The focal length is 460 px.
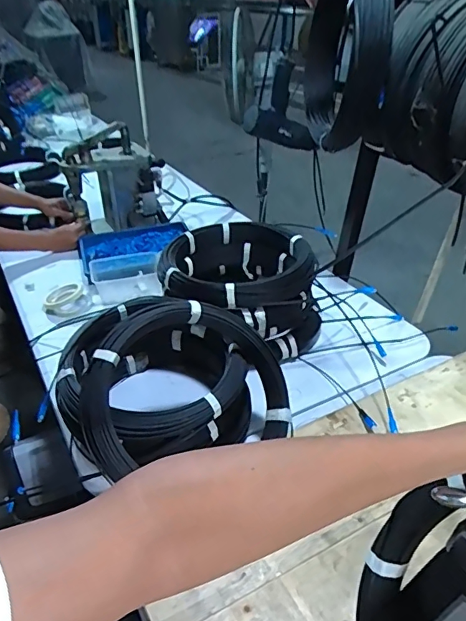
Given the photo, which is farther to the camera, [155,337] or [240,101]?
[240,101]

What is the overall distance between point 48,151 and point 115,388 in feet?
5.546

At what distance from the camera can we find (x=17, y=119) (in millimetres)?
2241

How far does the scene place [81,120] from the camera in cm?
267.1

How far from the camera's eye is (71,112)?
8.518 feet

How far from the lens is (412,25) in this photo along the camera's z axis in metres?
0.806

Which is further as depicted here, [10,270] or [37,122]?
[37,122]

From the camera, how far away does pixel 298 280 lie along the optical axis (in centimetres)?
87.7

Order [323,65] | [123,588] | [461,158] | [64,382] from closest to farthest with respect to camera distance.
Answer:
[123,588]
[64,382]
[461,158]
[323,65]

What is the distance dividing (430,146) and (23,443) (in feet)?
3.327

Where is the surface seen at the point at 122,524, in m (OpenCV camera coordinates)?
(-0.060, 0.116, 0.236)

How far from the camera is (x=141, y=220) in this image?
1463 mm

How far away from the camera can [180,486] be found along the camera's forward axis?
0.844 feet

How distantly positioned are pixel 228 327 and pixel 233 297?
0.123m

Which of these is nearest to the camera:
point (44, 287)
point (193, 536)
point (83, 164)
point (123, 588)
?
point (123, 588)

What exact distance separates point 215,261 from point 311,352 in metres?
0.305

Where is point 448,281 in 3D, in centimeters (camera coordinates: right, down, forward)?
(65.7, -8.0, 150.6)

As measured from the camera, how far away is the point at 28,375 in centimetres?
156.3

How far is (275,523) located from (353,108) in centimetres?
77.5

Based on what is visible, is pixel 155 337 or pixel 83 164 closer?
pixel 155 337

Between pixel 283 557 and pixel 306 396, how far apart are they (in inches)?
12.90

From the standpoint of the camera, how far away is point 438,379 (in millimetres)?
864

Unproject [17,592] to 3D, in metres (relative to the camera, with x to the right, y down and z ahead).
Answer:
(-0.099, 0.130, 0.194)
